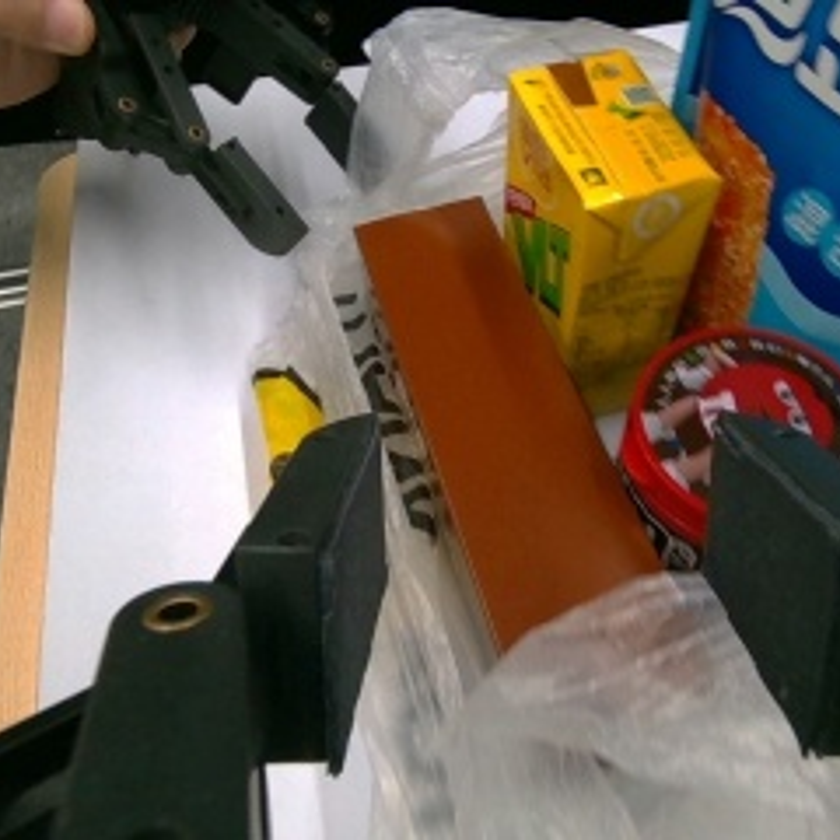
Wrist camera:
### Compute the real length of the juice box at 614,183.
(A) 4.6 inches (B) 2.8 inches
(A)

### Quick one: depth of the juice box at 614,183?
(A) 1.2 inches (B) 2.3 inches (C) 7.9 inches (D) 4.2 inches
(C)

